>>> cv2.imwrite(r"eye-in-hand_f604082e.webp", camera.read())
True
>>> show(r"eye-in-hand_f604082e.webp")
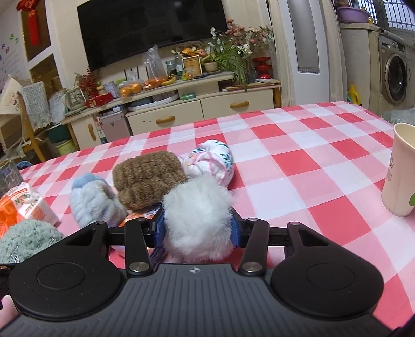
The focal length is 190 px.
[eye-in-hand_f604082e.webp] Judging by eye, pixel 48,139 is 1.299 m from the camera.
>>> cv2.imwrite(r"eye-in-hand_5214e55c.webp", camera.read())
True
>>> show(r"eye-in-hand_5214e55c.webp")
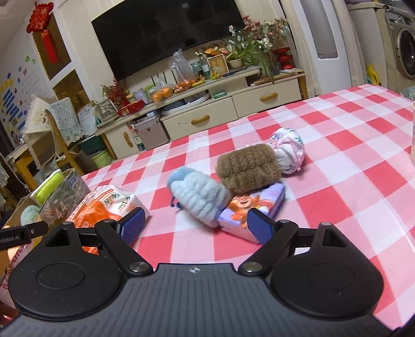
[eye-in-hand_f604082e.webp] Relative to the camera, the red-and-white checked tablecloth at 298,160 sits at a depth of 0.243 m.
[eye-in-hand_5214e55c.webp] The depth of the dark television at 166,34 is 1.197 m.
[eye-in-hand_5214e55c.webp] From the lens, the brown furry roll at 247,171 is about 0.218 m away.
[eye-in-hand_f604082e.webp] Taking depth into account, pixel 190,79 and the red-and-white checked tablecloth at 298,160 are 1.089 m apart.
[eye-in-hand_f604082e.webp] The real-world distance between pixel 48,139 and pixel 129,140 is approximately 1.435 m.
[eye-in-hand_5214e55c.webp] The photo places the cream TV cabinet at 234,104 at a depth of 1.237 m.
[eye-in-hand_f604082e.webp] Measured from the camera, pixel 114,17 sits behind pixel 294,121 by 0.670 m.
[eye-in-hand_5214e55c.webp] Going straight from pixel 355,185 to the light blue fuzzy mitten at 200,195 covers 0.200 m.
